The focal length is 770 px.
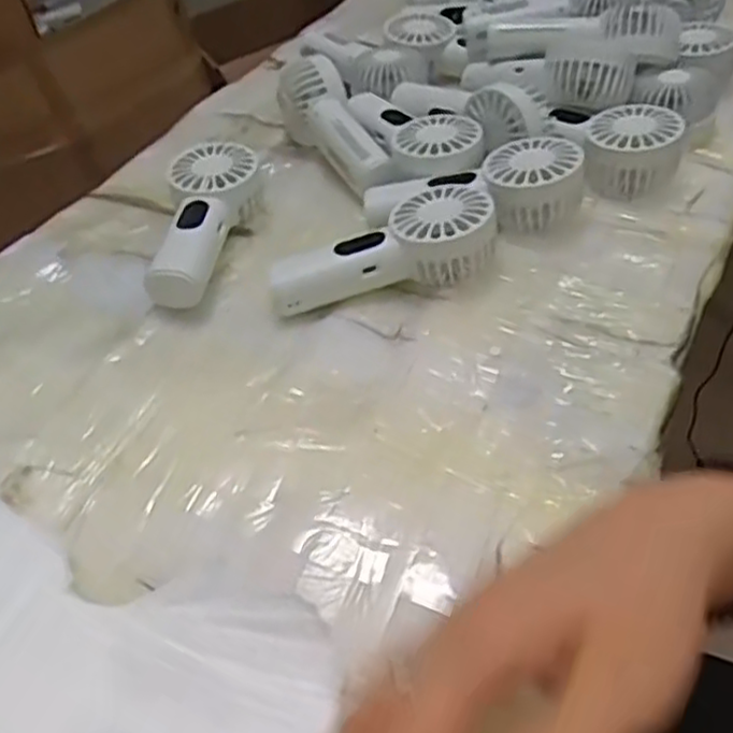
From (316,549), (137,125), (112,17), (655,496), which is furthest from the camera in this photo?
(137,125)

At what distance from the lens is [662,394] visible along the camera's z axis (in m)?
0.401

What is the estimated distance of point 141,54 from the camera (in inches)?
63.36

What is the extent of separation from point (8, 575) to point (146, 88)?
1.526 m

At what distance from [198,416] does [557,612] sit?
0.244m

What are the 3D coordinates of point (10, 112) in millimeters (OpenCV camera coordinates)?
(-646, -461, 1390)

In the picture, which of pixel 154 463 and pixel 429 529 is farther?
pixel 154 463

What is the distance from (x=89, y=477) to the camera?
1.273 ft

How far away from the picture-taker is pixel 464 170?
0.494 meters

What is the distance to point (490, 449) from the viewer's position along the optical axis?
1.251 feet

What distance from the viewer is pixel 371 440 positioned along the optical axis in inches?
15.10

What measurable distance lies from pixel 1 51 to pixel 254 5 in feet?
1.559

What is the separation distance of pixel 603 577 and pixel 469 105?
393 millimetres

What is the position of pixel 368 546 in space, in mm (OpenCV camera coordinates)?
(1, 80, 339)

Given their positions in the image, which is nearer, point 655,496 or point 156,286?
point 655,496

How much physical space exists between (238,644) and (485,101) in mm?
377

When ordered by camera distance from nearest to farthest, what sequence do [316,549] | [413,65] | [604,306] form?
[316,549], [604,306], [413,65]

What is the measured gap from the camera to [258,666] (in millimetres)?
314

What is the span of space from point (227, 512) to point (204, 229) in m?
0.197

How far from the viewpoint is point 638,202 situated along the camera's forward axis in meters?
0.503

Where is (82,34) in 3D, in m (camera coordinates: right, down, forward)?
(-0.576, -0.672, 1.553)

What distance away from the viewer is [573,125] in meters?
0.524

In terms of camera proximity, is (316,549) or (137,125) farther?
(137,125)
